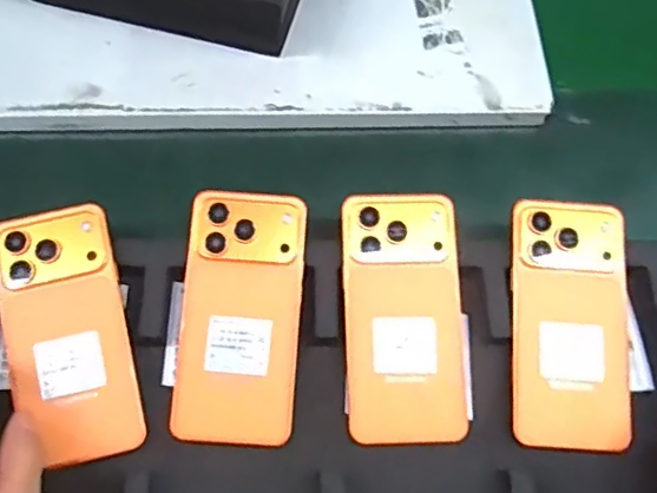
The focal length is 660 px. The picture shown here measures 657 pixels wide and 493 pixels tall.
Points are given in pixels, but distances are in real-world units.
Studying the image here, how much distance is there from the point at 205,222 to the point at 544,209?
231 mm

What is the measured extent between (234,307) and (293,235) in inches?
2.44

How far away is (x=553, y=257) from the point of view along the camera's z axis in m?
0.448

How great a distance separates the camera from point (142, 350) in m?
0.430

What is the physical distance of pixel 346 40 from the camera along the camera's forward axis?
541 millimetres

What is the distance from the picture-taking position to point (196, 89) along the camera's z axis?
514 mm

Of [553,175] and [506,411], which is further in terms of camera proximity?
[553,175]

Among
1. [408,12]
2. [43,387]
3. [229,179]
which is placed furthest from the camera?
[408,12]

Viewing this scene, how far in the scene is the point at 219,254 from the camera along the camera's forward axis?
438 millimetres

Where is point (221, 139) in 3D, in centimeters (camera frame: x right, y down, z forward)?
(-8.2, -8.1, 50.2)

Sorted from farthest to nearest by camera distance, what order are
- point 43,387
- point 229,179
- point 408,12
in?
point 408,12 > point 229,179 > point 43,387

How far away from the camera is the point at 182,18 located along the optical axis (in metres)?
0.503

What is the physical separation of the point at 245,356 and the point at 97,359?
0.310 feet

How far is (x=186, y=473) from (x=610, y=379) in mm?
277

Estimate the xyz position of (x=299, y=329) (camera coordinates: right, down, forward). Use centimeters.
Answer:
(-1.9, 5.4, 43.1)

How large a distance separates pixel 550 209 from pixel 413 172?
109mm

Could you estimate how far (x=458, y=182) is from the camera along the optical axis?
20.41 inches

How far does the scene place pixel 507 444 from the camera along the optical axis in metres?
0.423

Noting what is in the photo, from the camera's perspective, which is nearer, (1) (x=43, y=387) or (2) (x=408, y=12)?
(1) (x=43, y=387)

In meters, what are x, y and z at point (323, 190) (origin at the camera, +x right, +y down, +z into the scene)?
(-0.004, -0.044, 0.513)

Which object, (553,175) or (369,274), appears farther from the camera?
(553,175)

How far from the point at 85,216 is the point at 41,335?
0.268 ft

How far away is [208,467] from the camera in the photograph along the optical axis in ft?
1.342
